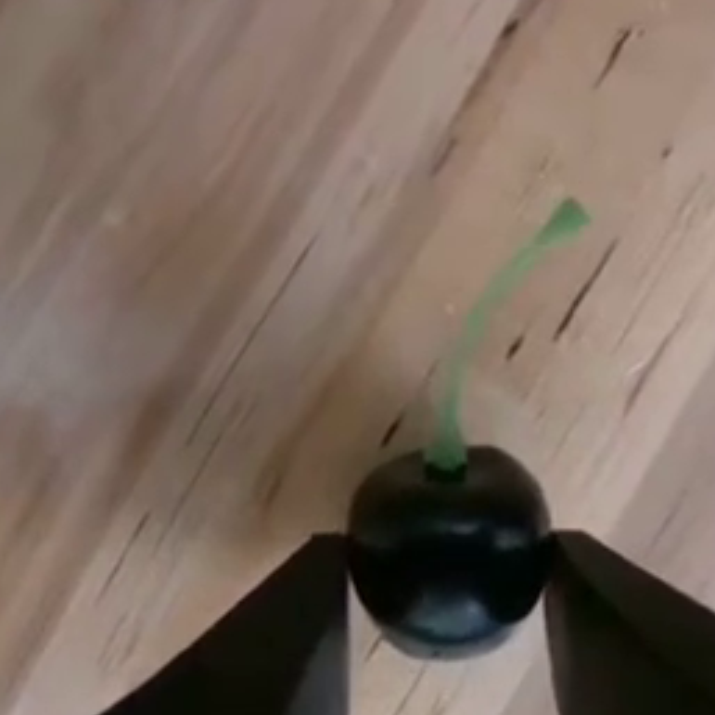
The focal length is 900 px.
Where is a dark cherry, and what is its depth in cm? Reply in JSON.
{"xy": [452, 543], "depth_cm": 10.0}
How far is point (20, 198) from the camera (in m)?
0.104
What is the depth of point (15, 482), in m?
0.109
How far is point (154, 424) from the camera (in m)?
0.110
